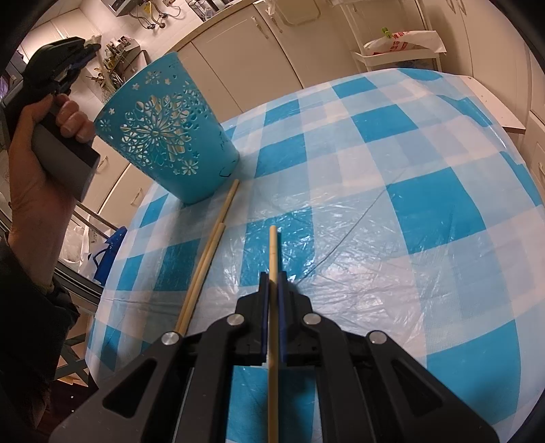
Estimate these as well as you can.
Q1. Which is nearer in depth, the surface at (371, 180) or the surface at (146, 329)?
A1. The surface at (371, 180)

Q2. Looking at this photo, what's the depth of the surface at (114, 236) (centimetres)?
A2. Approx. 63.5 cm

Q3. Could you estimate how far the surface at (196, 267) is from the camera (centimetres)?
A3. Approx. 17.7 cm

Q4. What's the depth to the surface at (271, 384) (centimetres)?
A4. Approx. 9.2 cm

Q5. Estimate the real-world distance between the surface at (371, 180) and the surface at (271, 384). Use centimetres.
A5. Approx. 14.9 cm

Q6. How far do you reckon the surface at (114, 236) is from the surface at (146, 329) (centimetres)?
A6. Approx. 68.3 cm

Q7. Distance of the surface at (247, 249) from the lens (centimetres)?
A7. Approx. 16.0 cm

Q8. What depth does the camera see the surface at (234, 211) at (centimetres)?
A8. Approx. 19.5 cm

